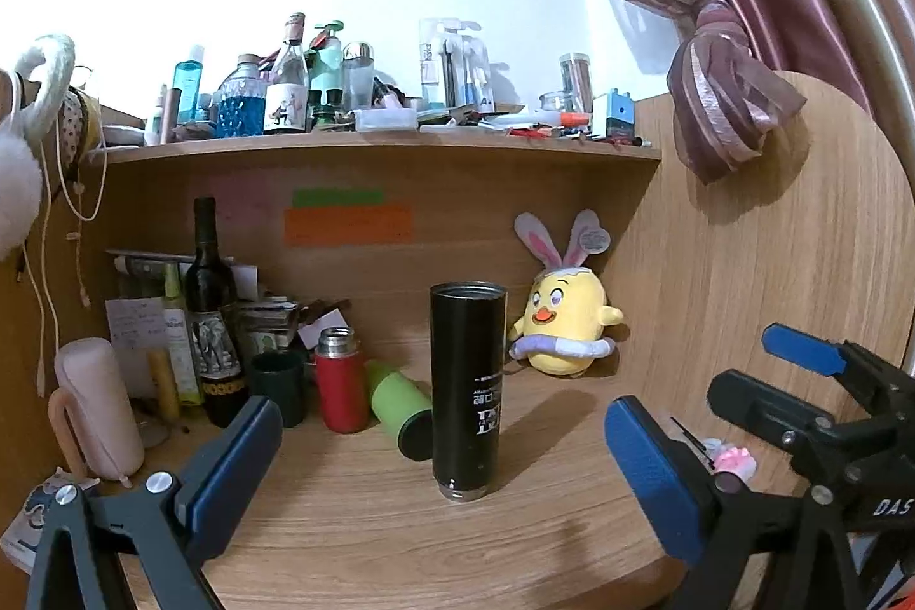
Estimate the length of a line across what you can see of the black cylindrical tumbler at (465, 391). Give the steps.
Physical size: about 5.8 cm
Edges: (432, 391), (501, 391)
Apparent size = 501 - 432 = 69 px
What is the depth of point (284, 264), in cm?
60.7
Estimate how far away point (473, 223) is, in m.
0.667
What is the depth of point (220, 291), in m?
0.422
